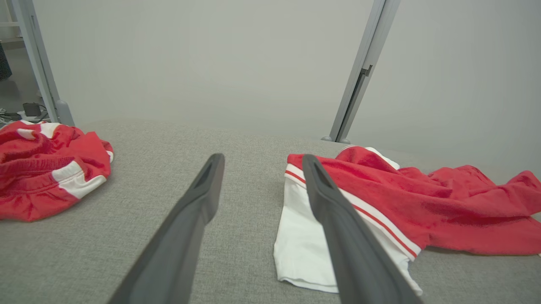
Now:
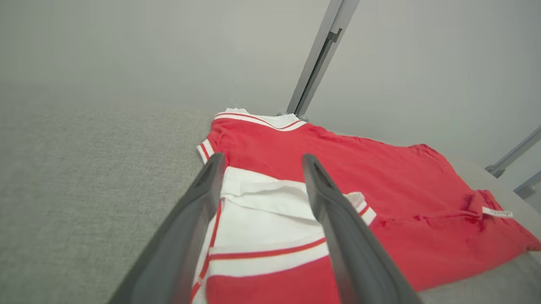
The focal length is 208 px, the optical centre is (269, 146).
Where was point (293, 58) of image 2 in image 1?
[333, 92]
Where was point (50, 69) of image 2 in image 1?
[155, 113]
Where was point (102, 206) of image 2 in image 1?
[229, 179]
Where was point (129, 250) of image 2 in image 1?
[247, 198]
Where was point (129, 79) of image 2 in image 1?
[208, 117]
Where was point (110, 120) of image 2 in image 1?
[217, 139]
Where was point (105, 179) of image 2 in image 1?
[226, 167]
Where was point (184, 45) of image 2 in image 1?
[248, 90]
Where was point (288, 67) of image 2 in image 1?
[328, 99]
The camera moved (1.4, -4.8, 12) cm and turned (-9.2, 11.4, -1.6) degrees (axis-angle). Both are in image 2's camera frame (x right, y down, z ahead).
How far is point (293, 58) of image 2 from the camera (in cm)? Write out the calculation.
Match in image 1: (333, 92)
Lens distortion: small
With the camera's turn undone = (333, 92) rotated by (9.2, -11.4, 1.6) degrees = (294, 59)
Disparity in x = 294 − 293 = 1 px, too small to triangulate
Depth ≈ 55.5 cm
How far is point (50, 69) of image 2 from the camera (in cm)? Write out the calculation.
Match in image 1: (155, 113)
Lens distortion: too large to triangulate
Depth ≈ 49.7 cm
